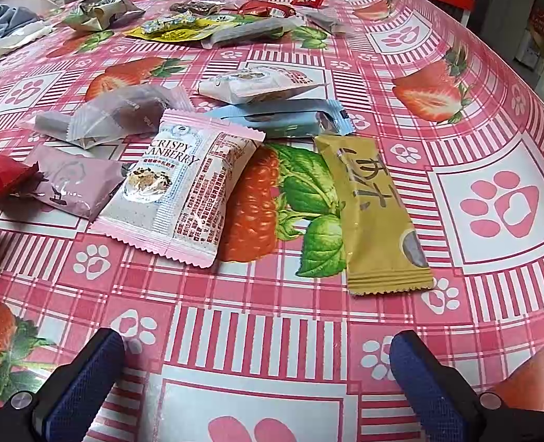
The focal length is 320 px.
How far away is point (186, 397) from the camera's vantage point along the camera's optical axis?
9.7 centimetres

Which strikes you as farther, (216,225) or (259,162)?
(259,162)

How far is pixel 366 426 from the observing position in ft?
0.305

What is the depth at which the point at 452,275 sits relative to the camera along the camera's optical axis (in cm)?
13.1

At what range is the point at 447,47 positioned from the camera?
221 mm

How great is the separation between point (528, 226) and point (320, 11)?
387 mm

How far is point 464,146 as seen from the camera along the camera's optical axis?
0.177 m

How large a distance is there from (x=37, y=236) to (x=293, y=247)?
12.9 centimetres

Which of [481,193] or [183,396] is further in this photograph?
[481,193]

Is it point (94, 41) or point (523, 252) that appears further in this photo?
point (94, 41)

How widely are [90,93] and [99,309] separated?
19.3 cm

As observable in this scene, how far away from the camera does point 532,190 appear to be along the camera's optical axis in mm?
130

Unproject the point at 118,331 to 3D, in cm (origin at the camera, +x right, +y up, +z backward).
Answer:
(-5.9, -4.2, -10.9)

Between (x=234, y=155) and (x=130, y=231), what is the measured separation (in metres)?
0.059

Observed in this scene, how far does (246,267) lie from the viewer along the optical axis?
0.131 m

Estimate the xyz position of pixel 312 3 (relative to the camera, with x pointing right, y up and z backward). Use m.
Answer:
(0.062, 0.311, -0.383)

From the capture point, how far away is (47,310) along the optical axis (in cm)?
11.1

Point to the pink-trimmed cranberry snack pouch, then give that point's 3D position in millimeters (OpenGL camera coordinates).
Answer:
[184,191], at (-37, 13, -133)
